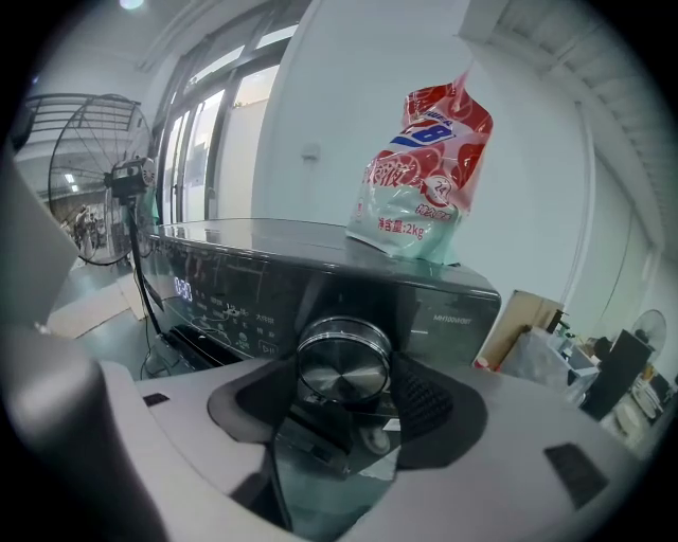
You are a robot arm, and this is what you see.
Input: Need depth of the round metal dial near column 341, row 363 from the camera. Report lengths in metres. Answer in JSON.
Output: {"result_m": 0.088}
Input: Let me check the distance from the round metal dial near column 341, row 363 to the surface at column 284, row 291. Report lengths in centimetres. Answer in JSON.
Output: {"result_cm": 5.8}
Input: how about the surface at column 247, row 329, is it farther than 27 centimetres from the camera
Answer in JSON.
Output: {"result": false}
